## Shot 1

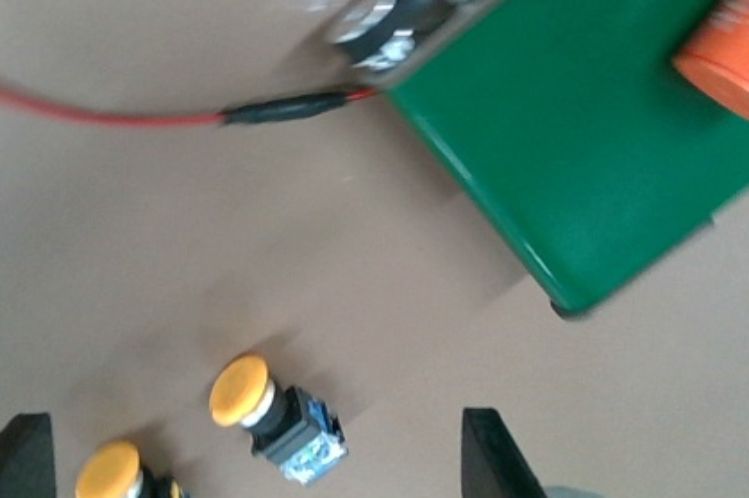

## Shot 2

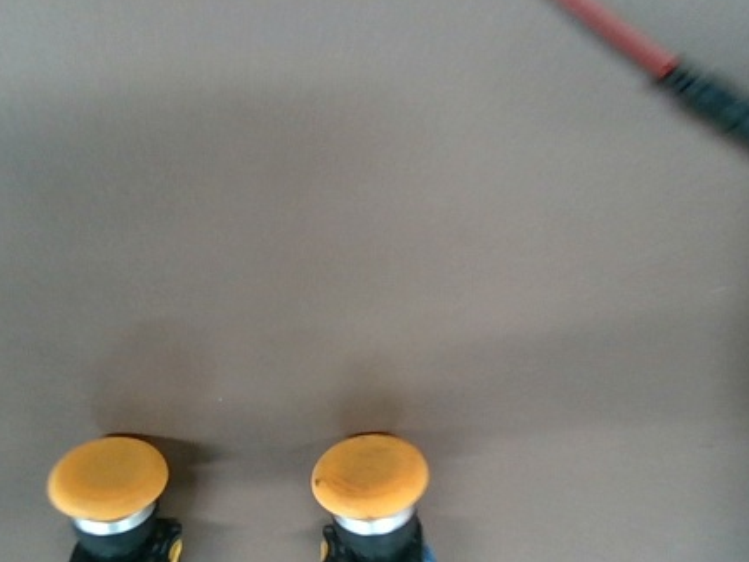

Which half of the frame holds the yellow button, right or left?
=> Left.
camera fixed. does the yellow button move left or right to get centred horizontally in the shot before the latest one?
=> Right.
